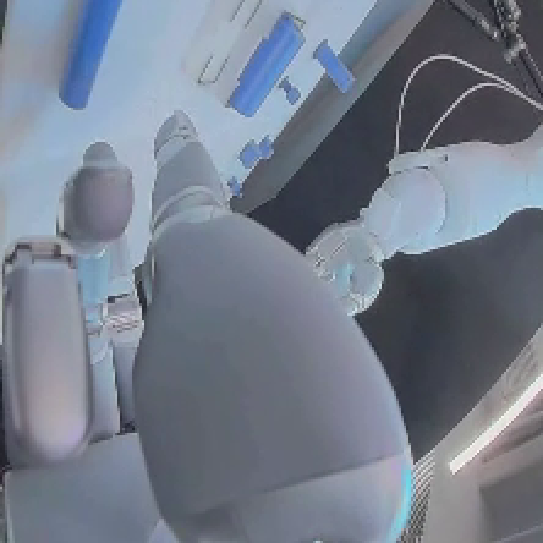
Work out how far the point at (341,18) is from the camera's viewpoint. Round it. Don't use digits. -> thirty centimetres
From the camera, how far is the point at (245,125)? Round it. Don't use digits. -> thirty-two centimetres
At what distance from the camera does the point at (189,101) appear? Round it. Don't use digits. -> twenty-one centimetres
